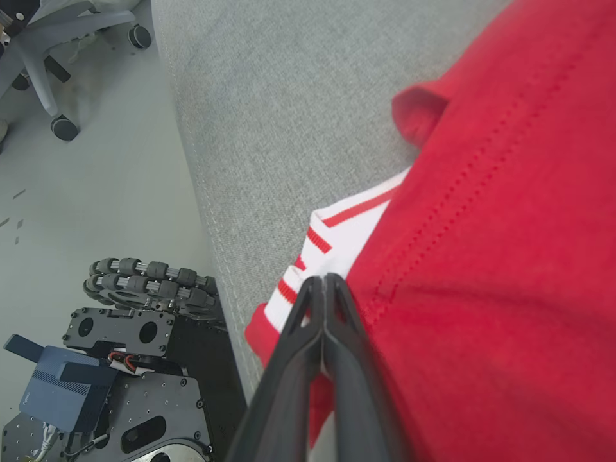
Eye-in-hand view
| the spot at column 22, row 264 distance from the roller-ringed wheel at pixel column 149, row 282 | 26 in |
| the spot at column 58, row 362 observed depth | 14 in |
